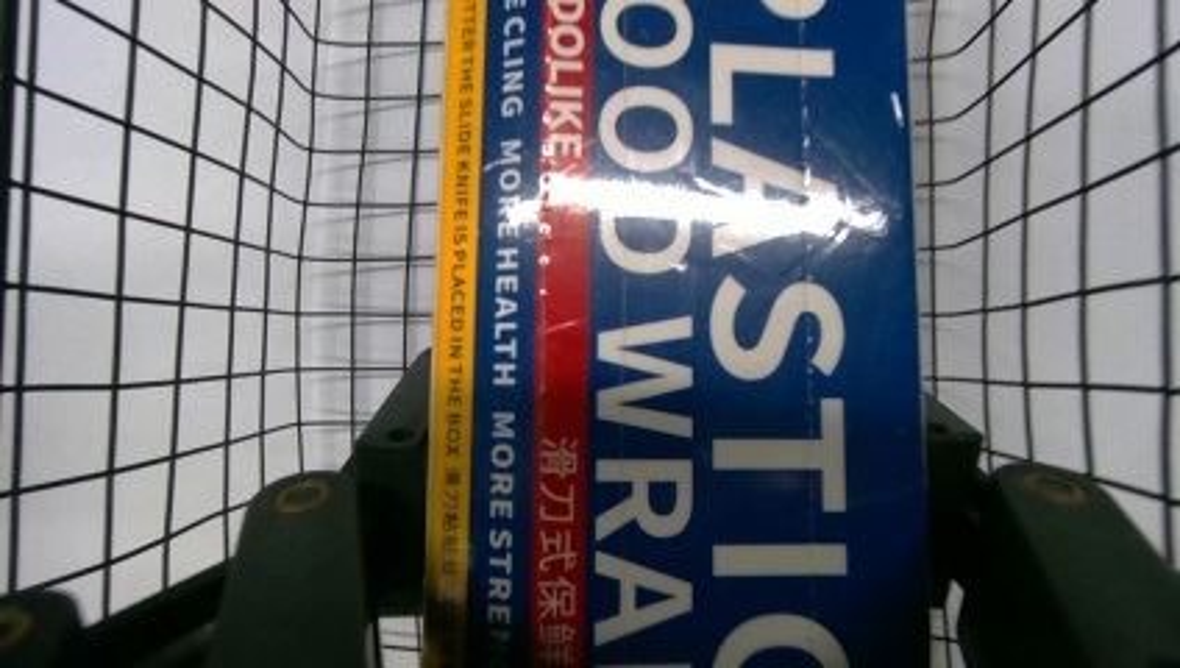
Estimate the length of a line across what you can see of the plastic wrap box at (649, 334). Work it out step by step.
Real size ≈ 4.4 cm
Edge pixels: (435, 334), (917, 334)
Size in the image = 917 - 435 = 482 px
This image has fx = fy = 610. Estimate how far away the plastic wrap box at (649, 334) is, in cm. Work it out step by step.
Depth = focal length × real size / size in the image = 610 × 4.4 / 482 = 5.6 cm
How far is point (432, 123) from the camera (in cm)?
14.5
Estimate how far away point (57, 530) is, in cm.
16.2
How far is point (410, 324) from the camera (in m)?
0.145
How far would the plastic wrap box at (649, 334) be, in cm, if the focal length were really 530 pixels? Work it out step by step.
Depth = focal length × real size / size in the image = 530 × 4.4 / 482 = 4.8 cm
